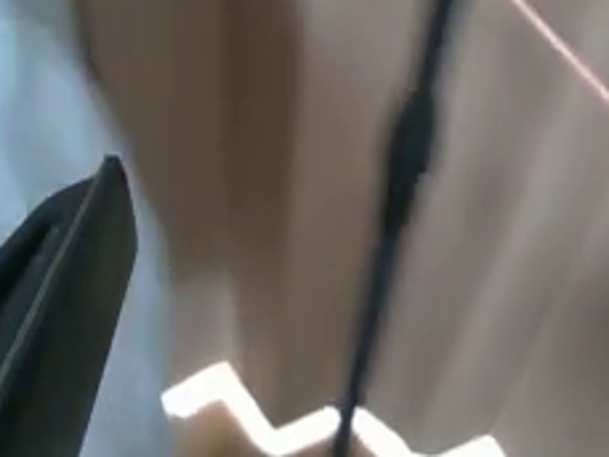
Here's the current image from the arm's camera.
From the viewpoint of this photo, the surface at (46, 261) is 10.3 cm away.
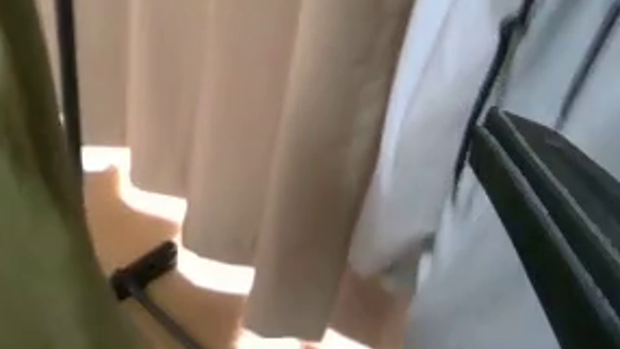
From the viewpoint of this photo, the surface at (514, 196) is 13.4 cm away.
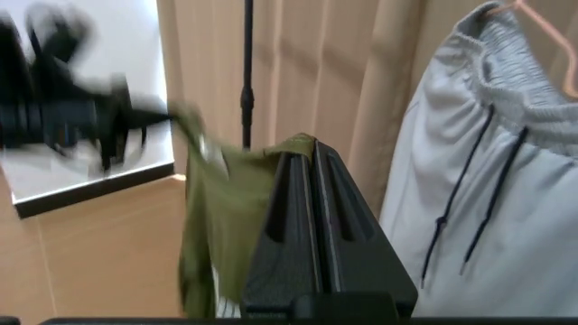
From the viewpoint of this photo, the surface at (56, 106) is 27.7 cm away.
